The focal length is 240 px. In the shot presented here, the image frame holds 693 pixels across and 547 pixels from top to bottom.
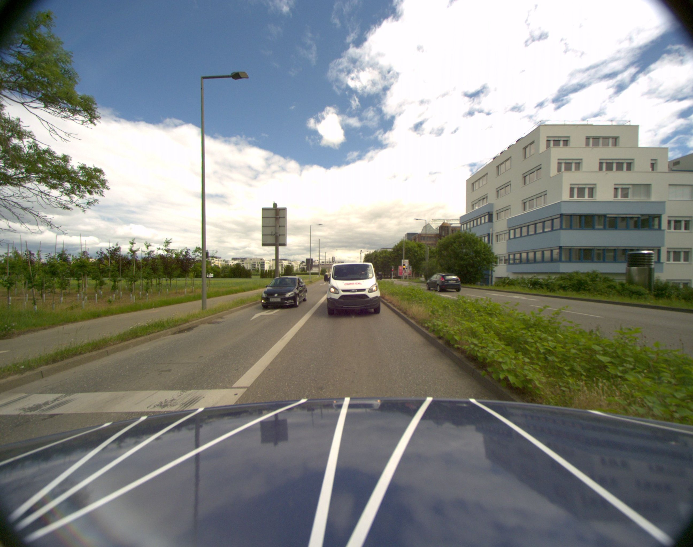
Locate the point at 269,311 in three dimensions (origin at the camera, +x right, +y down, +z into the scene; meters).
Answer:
(-3.55, 1.59, 11.04)

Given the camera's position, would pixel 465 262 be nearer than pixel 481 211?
Yes

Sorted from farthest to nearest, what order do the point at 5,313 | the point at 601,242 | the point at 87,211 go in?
the point at 601,242 > the point at 5,313 > the point at 87,211

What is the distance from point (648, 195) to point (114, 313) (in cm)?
5083

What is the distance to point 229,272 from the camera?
258ft

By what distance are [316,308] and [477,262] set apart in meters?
19.8

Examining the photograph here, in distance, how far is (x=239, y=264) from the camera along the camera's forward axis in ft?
260

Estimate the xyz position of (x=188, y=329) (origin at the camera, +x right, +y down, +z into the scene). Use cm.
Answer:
(-473, 158, 724)

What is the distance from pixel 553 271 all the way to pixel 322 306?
29839mm

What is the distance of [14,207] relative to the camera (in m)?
8.42

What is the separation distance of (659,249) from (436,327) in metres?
40.9

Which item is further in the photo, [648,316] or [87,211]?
[87,211]

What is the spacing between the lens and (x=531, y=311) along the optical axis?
9904 mm

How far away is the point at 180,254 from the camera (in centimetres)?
2833

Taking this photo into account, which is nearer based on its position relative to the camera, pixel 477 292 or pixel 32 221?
pixel 32 221

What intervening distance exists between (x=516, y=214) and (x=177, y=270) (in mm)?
44817

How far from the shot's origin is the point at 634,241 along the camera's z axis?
27.2 m

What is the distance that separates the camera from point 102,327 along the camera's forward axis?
9921 millimetres

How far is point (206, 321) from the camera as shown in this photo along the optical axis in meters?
8.23

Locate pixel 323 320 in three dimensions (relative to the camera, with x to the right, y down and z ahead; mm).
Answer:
(-891, 1591, 8820)

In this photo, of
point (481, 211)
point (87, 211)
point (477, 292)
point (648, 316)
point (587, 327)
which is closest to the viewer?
point (587, 327)

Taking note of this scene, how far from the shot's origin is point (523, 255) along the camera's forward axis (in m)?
36.1

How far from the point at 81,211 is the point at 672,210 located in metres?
51.5
